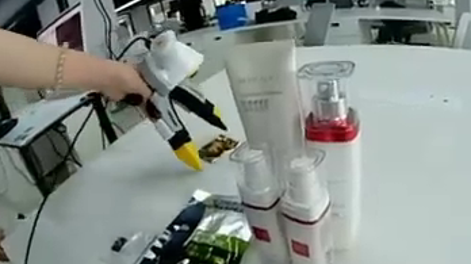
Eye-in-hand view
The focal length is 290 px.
* **width of the tall white squeeze tube in scene:** 4.8cm
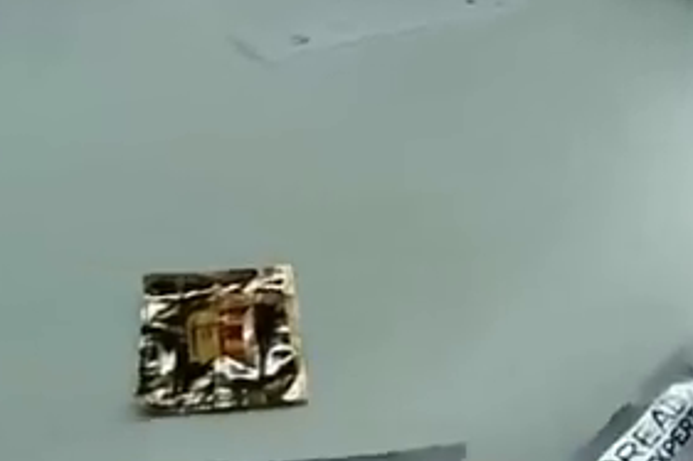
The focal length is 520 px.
* **width of the gold sachet in scene:** 6.3cm
